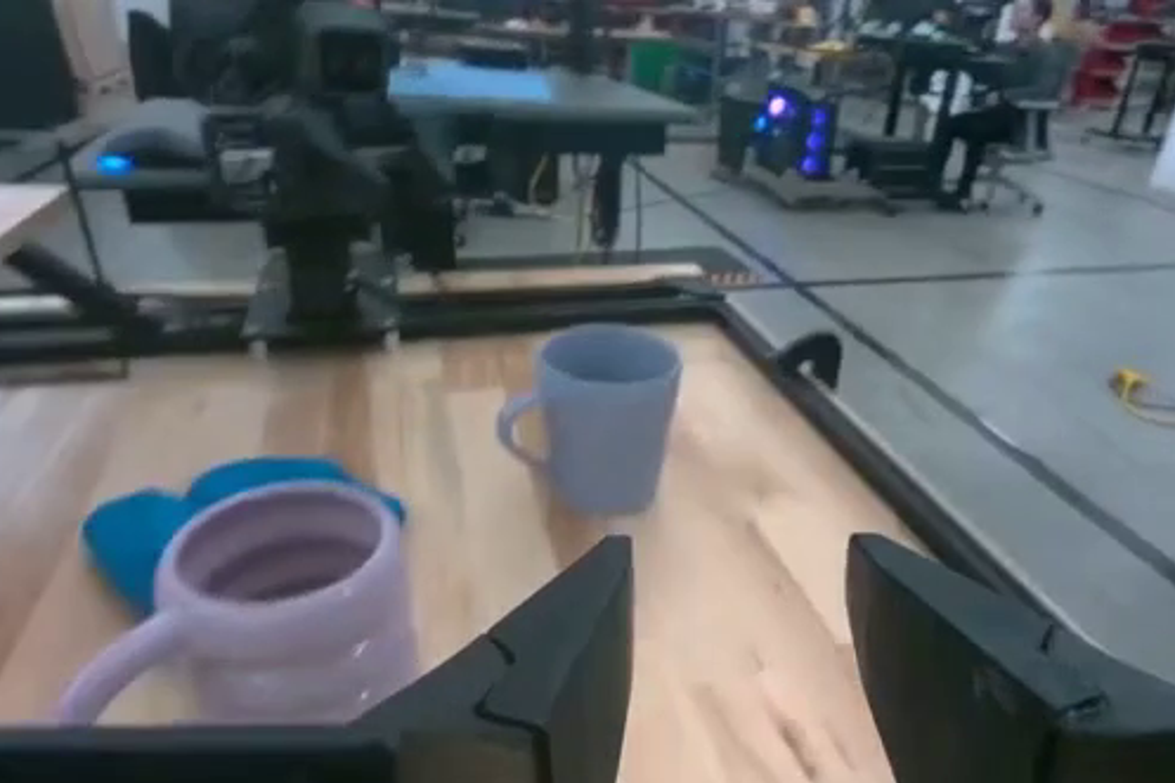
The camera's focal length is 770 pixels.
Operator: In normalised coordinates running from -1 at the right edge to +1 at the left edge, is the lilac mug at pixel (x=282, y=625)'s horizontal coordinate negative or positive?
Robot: positive
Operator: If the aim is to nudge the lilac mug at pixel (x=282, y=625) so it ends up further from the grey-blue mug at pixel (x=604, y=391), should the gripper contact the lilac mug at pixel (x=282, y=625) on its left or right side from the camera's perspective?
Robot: right
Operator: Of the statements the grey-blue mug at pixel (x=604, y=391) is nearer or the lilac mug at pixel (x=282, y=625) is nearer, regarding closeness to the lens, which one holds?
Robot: the lilac mug is nearer
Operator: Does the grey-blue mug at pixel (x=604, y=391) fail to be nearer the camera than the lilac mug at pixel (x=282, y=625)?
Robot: yes
